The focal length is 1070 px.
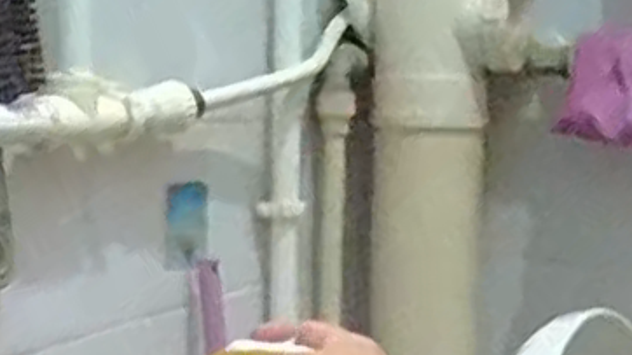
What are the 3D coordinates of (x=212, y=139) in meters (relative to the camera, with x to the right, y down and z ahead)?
(-0.091, -0.034, 0.930)

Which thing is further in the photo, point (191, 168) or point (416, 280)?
point (416, 280)

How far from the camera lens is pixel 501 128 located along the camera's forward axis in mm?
1130

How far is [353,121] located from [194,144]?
9.63 inches

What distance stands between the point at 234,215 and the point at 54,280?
0.240 metres

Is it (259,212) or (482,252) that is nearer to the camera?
(259,212)

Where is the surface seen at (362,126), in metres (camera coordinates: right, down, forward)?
(0.049, -0.053, 1.122)

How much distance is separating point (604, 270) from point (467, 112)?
0.761ft

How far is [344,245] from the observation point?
110.3cm

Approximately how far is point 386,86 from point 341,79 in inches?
2.15

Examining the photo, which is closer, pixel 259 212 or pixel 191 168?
pixel 191 168

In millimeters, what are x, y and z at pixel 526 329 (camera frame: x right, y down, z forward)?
(234, 169, 1191)

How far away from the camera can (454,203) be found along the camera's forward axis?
110.4 centimetres

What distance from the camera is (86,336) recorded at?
78.3 cm

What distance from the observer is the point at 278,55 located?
997 millimetres

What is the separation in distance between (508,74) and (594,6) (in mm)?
166

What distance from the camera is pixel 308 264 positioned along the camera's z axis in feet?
3.423

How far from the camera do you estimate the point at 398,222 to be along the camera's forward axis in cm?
111.5

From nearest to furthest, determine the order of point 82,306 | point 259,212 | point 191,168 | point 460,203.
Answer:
point 82,306 < point 191,168 < point 259,212 < point 460,203

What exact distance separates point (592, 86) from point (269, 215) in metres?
0.354

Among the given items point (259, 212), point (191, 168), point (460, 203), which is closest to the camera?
point (191, 168)

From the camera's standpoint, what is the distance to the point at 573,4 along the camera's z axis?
1.225m

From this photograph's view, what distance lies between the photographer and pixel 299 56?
1.010 m
